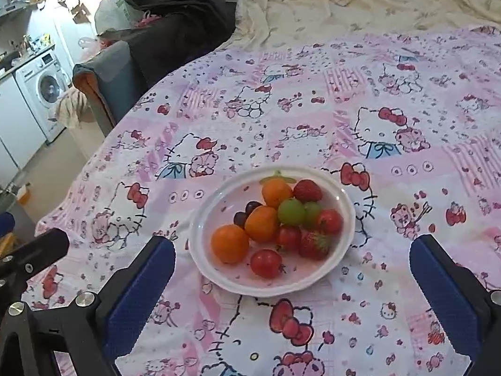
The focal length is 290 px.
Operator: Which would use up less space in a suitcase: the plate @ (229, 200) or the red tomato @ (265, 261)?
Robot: the red tomato
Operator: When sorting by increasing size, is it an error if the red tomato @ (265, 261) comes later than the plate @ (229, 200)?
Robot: yes
